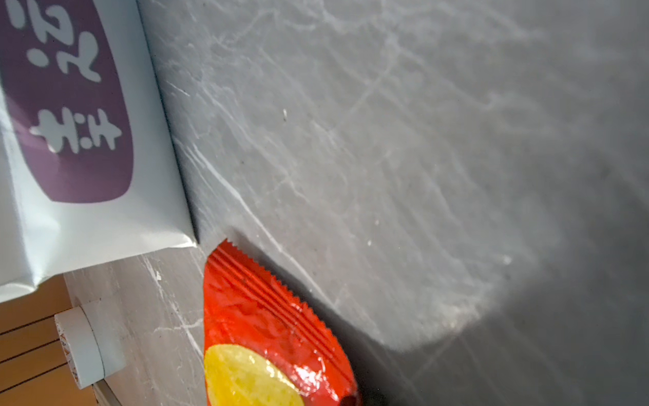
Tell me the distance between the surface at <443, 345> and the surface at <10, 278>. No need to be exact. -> roughly 0.14m
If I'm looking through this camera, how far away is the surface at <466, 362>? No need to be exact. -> Looks like 0.07m.
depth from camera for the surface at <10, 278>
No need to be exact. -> Maybe 0.13m.
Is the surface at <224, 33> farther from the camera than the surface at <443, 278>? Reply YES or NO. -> YES
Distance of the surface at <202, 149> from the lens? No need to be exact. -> Somewhere near 0.14m.
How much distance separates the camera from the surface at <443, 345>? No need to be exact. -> Close to 0.07m.
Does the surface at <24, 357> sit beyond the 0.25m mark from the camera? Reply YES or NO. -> YES
